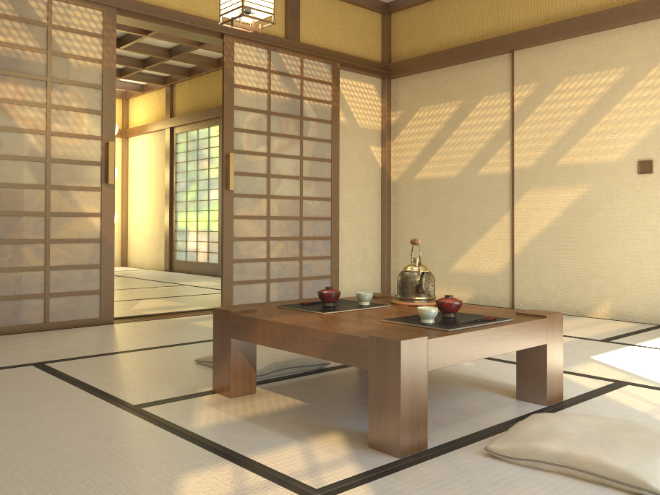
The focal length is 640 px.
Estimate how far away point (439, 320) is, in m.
2.379
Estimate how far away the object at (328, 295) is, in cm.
275.6
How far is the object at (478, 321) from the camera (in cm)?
232.2
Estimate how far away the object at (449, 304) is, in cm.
243.5
